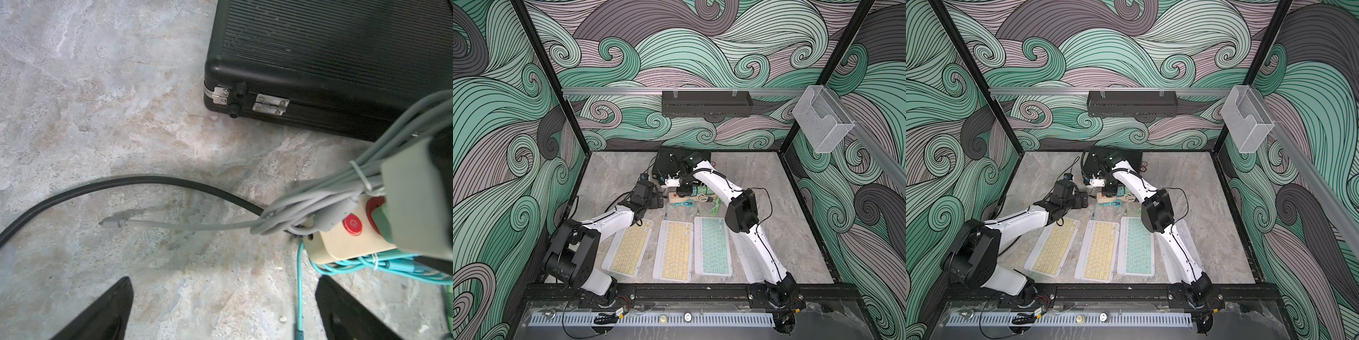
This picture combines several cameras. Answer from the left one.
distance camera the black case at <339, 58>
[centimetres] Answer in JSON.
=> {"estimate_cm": 18.9}
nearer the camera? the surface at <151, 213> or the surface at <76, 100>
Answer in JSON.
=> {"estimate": "surface at <151, 213>"}
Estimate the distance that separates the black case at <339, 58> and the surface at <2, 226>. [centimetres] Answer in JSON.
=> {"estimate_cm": 33.9}
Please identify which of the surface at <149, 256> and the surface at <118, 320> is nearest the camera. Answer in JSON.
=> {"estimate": "surface at <118, 320>"}
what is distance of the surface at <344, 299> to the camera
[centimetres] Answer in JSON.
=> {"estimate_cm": 7.4}
